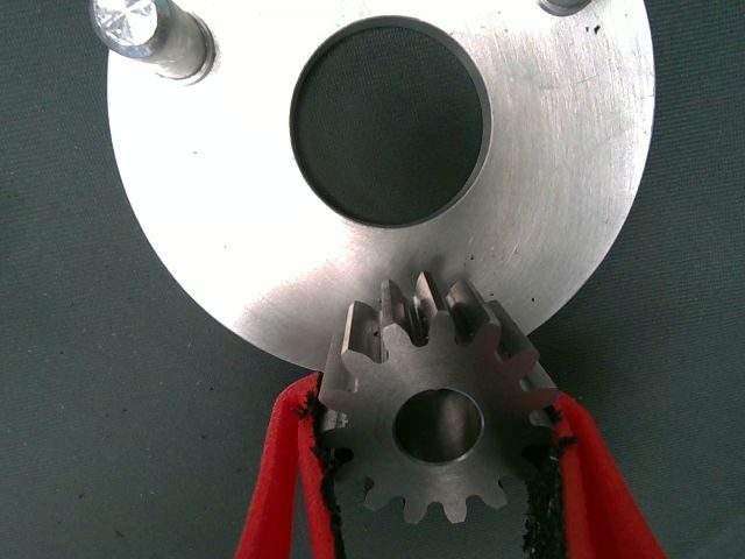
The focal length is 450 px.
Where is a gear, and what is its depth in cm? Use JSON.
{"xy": [435, 395], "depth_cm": 8.5}
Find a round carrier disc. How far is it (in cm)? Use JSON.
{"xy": [275, 262], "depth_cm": 11.9}
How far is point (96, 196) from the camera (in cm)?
11.6
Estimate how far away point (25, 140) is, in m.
0.111
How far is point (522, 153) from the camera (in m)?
0.116
